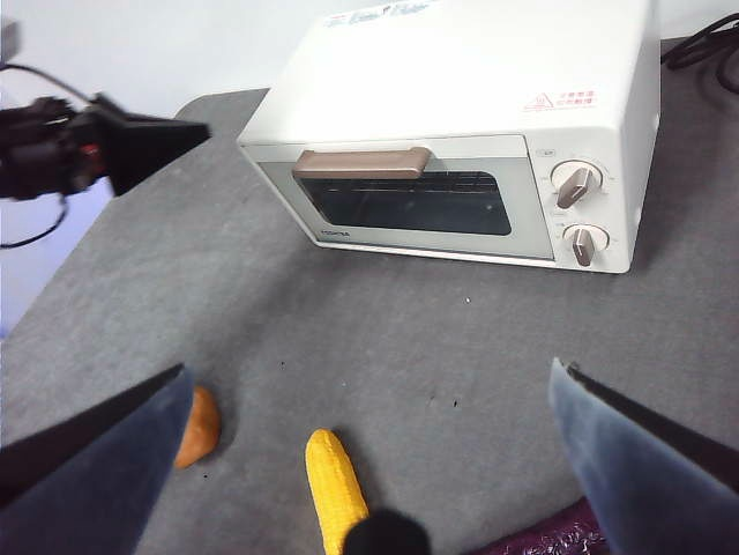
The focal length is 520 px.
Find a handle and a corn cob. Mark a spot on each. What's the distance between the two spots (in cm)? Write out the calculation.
Handle: at (386, 164), depth ≈ 43.6 cm
Corn cob: at (340, 503), depth ≈ 44.5 cm
Gap across the image ≈ 29.0 cm
Depth gap = 44.5 - 43.6 = 0.9 cm
Total distance = √(gap across the image² + depth gap²) = √(29.0² + 0.9²) = 29.0 cm
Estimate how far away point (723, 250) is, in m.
0.48
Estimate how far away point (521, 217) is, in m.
0.47
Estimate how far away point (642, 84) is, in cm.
41.5
